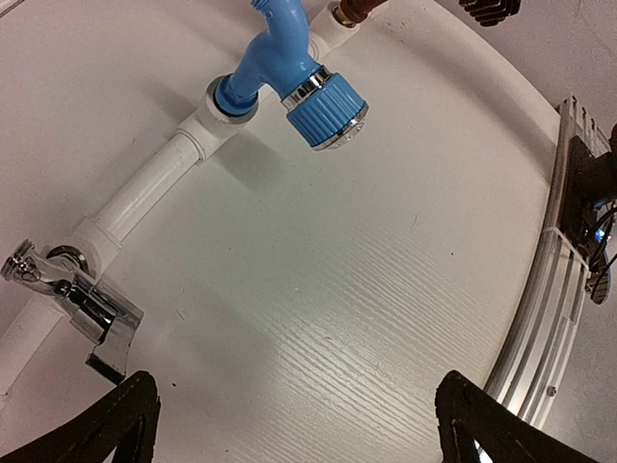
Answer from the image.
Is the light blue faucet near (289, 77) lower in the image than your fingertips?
no
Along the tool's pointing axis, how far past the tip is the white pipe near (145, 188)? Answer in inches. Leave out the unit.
5.4
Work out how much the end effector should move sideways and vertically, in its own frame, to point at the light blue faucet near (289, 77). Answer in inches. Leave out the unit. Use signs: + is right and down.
-0.2, -3.5
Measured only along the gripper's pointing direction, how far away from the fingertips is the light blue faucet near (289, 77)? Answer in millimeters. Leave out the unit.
103
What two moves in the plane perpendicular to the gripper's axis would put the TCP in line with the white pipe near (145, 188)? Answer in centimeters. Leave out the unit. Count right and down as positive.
-10.7, -2.1
